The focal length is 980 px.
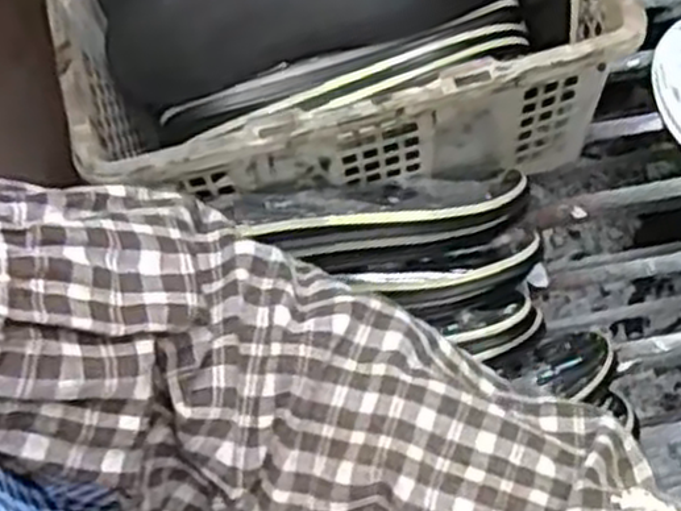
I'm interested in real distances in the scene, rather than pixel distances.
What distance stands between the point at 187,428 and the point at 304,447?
45mm

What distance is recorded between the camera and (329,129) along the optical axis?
0.583 metres

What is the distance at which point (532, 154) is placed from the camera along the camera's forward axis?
0.700 m

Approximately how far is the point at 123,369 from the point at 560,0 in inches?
18.43

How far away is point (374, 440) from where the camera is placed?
34.6 centimetres

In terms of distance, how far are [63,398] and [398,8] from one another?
438 millimetres

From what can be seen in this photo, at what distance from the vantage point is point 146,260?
0.319 m

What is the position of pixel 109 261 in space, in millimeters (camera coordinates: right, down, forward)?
(-70, 2, 309)

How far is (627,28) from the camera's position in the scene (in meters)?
0.583

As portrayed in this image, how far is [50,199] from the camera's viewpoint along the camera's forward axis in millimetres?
315

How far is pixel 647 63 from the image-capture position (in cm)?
84.1

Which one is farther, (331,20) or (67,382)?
(331,20)

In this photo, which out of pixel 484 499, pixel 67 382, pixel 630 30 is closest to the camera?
pixel 67 382

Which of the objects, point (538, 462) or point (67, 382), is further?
point (538, 462)

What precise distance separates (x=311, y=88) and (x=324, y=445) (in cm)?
36.8

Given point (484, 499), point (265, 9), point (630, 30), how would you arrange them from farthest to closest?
point (265, 9)
point (630, 30)
point (484, 499)

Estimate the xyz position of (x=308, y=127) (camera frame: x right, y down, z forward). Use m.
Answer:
(-0.018, -0.075, 0.576)

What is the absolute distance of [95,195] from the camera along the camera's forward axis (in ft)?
1.081

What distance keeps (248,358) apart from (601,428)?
13.3 cm

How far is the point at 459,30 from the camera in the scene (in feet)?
2.227

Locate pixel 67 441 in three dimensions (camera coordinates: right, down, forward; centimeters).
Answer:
(-8.1, 5.6, 30.6)

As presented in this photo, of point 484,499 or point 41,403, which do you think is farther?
point 484,499

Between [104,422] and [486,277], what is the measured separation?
338mm
